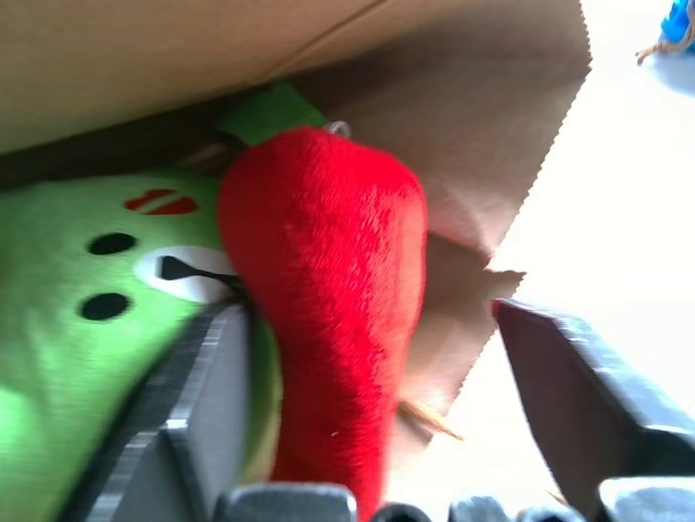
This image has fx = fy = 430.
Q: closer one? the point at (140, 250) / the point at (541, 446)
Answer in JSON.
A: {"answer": "point at (541, 446)"}
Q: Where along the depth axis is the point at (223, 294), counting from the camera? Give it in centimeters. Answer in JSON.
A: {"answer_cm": 9.7}
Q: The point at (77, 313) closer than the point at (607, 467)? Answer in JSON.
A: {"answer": false}
